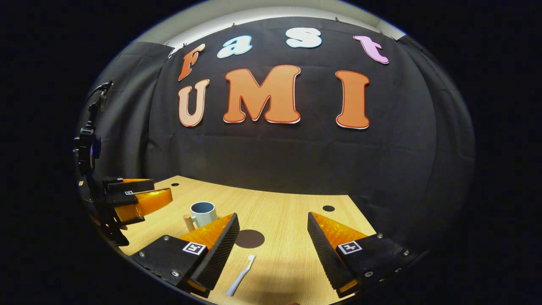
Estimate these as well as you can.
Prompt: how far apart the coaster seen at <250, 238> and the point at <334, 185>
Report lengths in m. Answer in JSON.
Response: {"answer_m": 0.445}

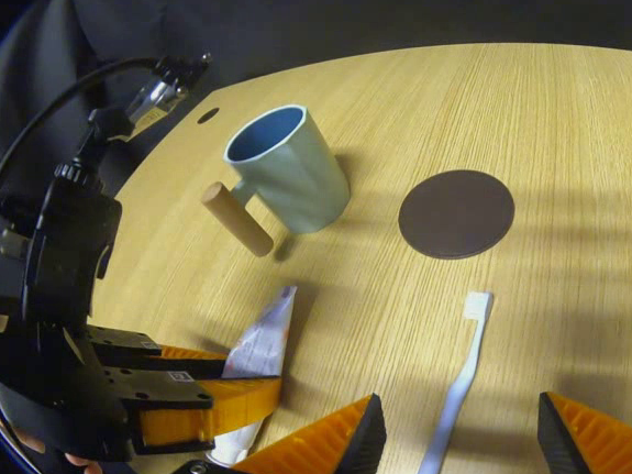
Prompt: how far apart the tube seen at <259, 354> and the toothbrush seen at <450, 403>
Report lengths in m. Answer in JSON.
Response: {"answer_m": 0.119}

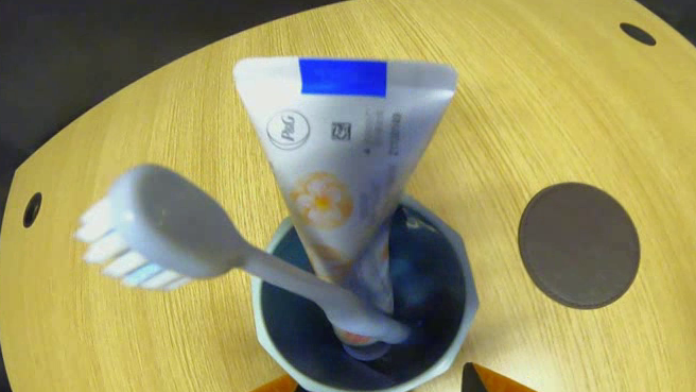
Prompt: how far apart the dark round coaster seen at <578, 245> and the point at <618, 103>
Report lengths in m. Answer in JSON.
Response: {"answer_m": 0.188}

